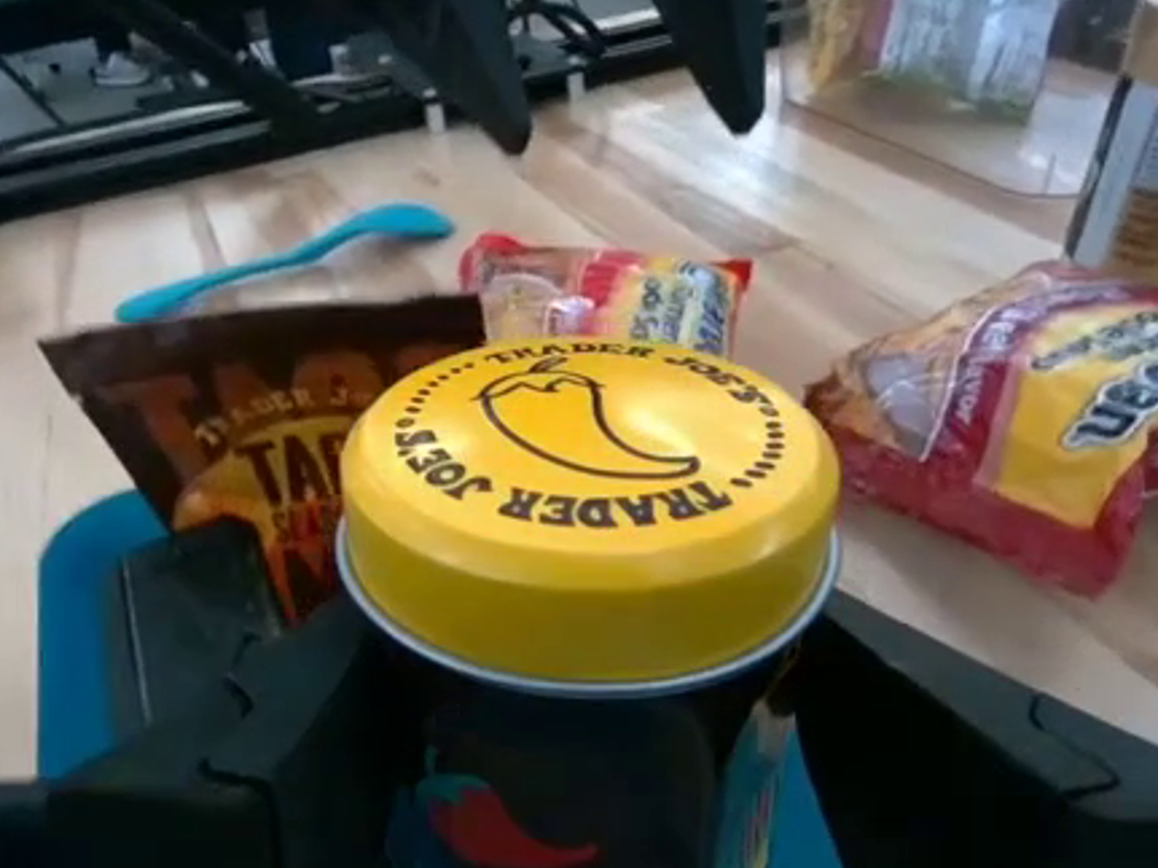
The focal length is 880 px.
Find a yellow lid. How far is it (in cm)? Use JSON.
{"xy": [589, 479], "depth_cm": 7.7}
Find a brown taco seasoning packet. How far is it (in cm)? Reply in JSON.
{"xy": [218, 396], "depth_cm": 15.9}
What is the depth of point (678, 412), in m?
0.087
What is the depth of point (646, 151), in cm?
53.7
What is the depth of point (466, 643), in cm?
7.3
